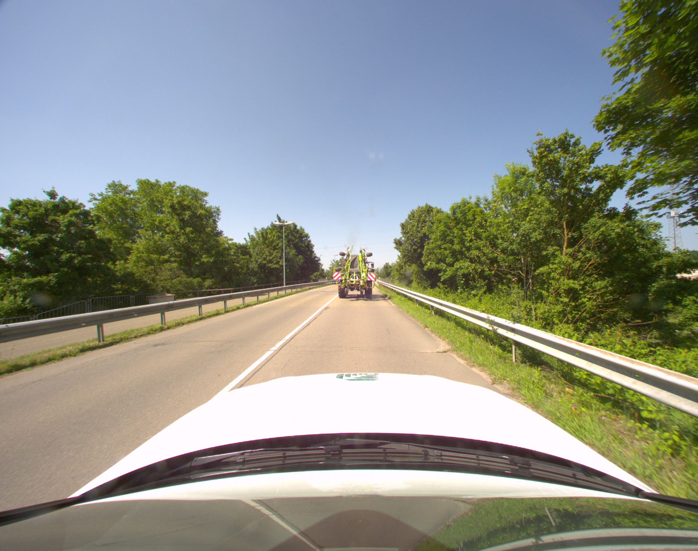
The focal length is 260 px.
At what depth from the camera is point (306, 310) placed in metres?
11.8

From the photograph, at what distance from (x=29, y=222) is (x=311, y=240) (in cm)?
3931

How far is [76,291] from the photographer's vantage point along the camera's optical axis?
13880 mm

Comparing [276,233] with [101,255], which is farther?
[276,233]

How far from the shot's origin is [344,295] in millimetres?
17392

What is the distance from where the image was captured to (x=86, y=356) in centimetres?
519

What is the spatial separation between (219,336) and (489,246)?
16517mm

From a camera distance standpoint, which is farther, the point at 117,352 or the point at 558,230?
the point at 558,230

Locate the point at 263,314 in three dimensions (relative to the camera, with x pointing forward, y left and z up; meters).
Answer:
(10.48, 3.62, -1.62)

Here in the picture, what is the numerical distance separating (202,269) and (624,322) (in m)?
27.5

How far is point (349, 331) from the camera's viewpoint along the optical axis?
7.08 metres

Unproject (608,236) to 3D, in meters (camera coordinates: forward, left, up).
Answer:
(7.97, -7.77, 1.14)

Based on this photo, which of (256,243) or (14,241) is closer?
(14,241)

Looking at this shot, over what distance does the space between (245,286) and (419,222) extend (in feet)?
60.7

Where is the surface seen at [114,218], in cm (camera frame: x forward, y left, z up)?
(3217, 2945, 674)

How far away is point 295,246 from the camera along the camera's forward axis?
44.8 meters

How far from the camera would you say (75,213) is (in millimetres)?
14672

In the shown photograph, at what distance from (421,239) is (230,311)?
18608mm

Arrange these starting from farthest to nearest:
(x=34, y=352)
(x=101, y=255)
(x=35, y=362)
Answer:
(x=101, y=255) → (x=34, y=352) → (x=35, y=362)

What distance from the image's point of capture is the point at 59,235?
13.8 m

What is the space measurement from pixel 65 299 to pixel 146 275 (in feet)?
16.2

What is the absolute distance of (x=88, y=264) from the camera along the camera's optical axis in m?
14.8

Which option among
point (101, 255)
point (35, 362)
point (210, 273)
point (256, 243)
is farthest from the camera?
point (256, 243)
